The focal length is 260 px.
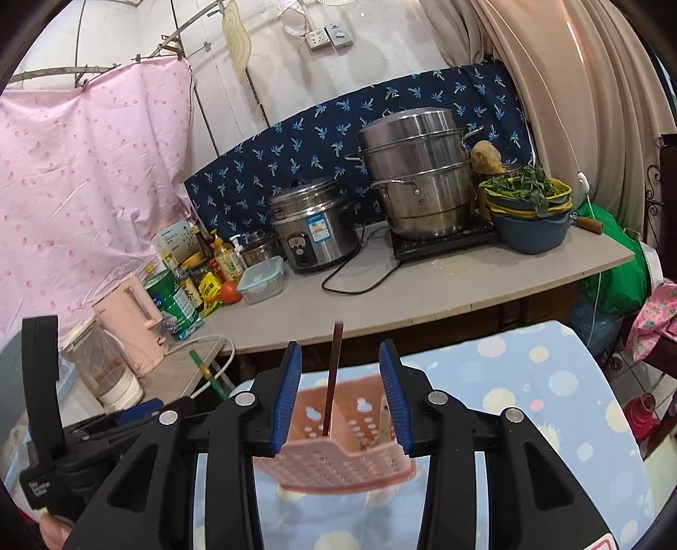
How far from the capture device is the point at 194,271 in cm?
88.2

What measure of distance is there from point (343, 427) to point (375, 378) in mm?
77

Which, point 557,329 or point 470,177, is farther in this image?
point 470,177

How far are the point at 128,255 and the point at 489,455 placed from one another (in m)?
1.03

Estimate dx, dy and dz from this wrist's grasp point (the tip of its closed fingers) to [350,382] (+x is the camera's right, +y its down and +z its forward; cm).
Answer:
(0.8, 5.8, 11.1)

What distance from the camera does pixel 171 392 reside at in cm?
44.2

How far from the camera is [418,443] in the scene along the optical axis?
6.2 centimetres

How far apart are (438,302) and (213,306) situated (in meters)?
0.71

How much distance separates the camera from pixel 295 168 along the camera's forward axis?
3.037 ft

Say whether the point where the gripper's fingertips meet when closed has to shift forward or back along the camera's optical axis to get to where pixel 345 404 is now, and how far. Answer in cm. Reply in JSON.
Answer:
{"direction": "forward", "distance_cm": 12.5}

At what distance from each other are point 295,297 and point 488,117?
0.89 meters

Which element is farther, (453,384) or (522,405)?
(453,384)

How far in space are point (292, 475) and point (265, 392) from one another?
0.790 feet

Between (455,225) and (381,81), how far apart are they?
0.70 m

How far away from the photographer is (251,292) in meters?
0.74

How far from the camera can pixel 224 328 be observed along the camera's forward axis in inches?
27.30

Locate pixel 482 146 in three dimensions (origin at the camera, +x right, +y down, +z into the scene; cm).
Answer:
(40.6, -39.4, 59.4)

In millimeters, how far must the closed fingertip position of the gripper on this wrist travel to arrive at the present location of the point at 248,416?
66

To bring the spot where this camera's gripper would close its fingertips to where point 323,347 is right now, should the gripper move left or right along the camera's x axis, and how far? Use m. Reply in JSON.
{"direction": "left", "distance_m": 0.037}

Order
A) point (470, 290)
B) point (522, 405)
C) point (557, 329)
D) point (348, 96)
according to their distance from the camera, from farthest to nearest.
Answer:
point (348, 96)
point (470, 290)
point (557, 329)
point (522, 405)

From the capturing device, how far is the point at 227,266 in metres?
0.94

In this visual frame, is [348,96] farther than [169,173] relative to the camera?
No

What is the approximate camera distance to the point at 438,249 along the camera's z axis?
616 millimetres

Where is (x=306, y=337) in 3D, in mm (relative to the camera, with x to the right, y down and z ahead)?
(-69, 109, 527)

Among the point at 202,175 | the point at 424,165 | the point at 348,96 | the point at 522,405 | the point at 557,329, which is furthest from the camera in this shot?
the point at 202,175

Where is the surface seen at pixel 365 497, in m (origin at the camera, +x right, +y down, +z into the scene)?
(0.031, 0.254, 0.236)

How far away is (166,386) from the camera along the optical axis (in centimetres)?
46.6
